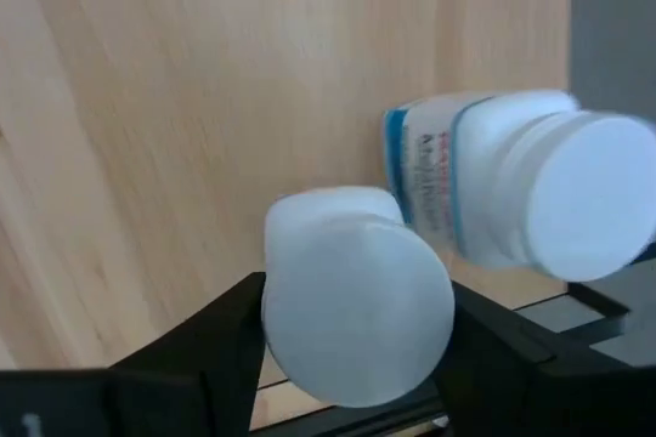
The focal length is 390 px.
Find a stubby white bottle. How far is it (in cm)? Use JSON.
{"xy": [531, 177], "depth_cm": 8.6}
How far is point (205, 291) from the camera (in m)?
0.162
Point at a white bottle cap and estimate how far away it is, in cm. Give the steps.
Pixel: (358, 298)
Endpoints: (264, 296), (452, 296)
Span in the image = 452 - 264 = 188 px
True span ≈ 3.6 cm
Depth = focal length × true span / span in the image = 390 × 3.6 / 188 = 7.5 cm
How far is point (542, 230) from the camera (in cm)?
8.7
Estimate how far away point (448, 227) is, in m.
0.117
